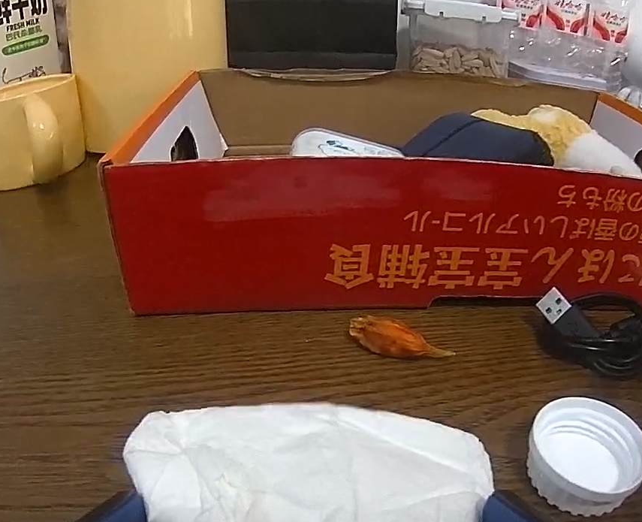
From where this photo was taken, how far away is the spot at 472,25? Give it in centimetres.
roughly 53.1cm

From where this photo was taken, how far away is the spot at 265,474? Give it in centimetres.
roughly 13.2cm

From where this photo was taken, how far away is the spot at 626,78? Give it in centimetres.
roughly 65.7cm

